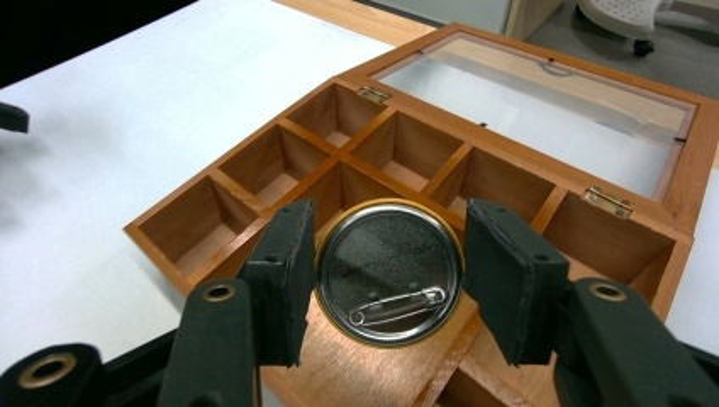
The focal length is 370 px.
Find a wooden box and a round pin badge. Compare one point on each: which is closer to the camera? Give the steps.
Wooden box: pixel (406, 170), depth ≈ 30.1 cm
Round pin badge: pixel (390, 272), depth ≈ 9.4 cm
Comparison: 9.4 < 30.1
Answer: round pin badge
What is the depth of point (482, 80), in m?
0.37
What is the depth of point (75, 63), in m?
0.44
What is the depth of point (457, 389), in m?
0.18
